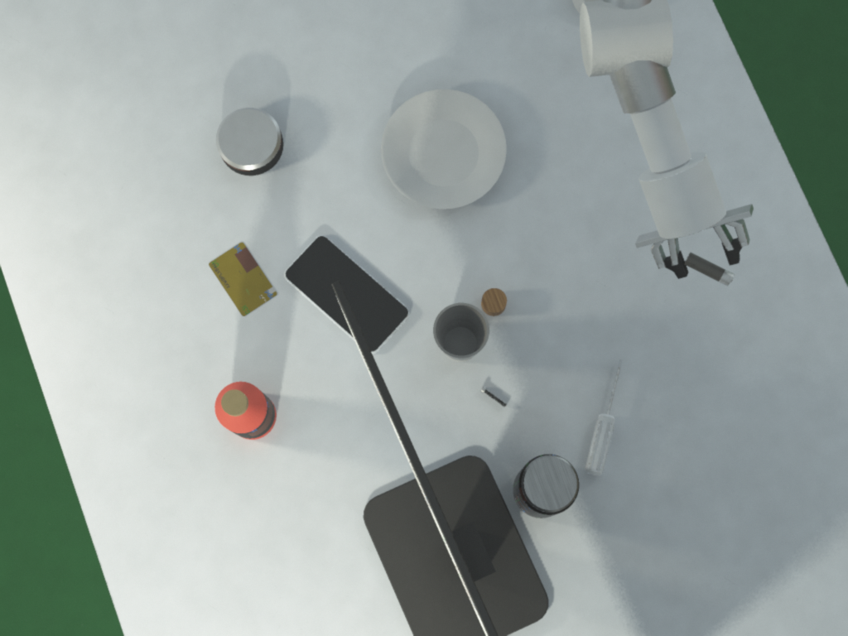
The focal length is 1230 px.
What's the depth to the monitor @ (425, 550)? Use centimetres.
It's about 152 cm away.
I'd like to know the distance between the bottle @ (245, 411) and the spot at pixel (448, 508). Use centimetres.
Close to 29 cm.
How far off is the spot at pixel (404, 514) from the cup @ (460, 331)? Use centimetres.
That's roughly 24 cm.
Report the point-to-point distance between the monitor @ (425, 550) and the plate @ (443, 149). Use centimetres.
Somewhere around 52 cm.
What's the camera's distance to the spot at pixel (426, 204)? Use centimetres.
Somewhere near 159 cm.
If you stretched a string from the spot at pixel (838, 499) straight to the spot at pixel (215, 201), how long would it be? Use centimetres.
Looks like 88 cm.
